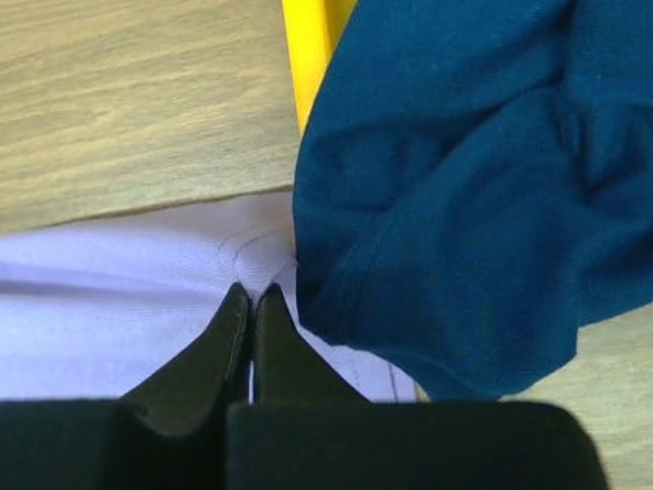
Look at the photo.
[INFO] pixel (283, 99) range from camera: 22.7 centimetres.
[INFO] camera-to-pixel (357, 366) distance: 23.1 centimetres.
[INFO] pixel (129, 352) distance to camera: 25.6 centimetres.
